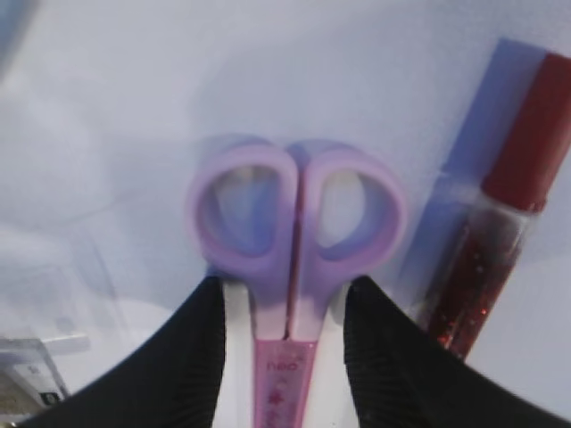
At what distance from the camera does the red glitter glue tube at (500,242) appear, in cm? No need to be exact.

Approx. 10 cm

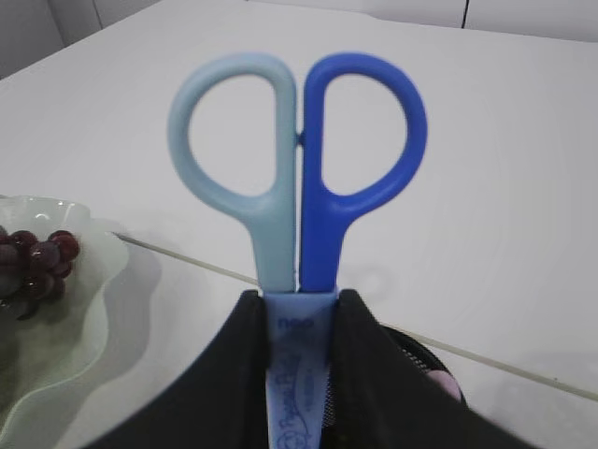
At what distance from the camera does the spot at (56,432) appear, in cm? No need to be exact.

Approx. 28 cm

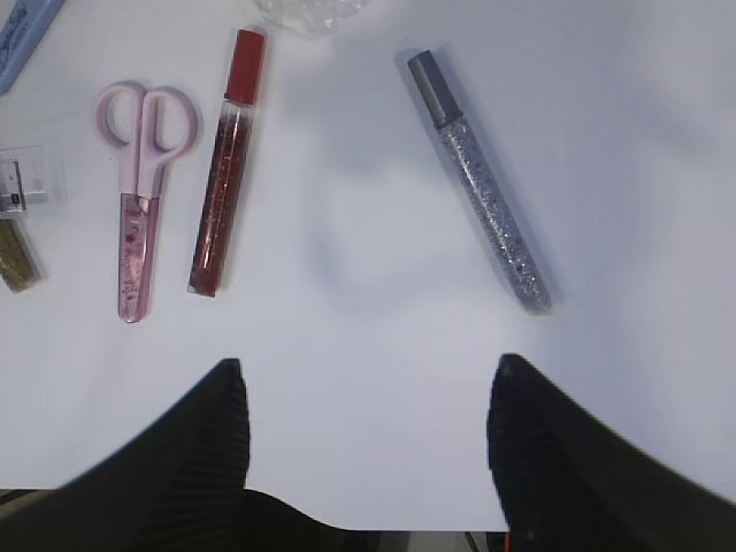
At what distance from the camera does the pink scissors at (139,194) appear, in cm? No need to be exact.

Approx. 29 cm

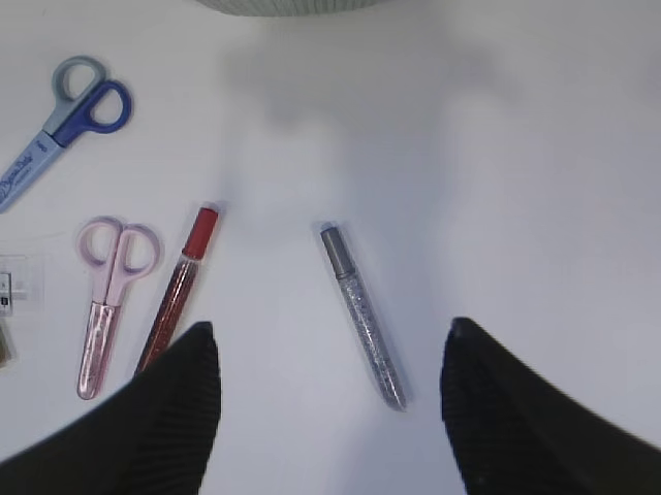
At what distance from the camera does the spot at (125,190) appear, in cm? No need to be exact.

Approx. 34 cm

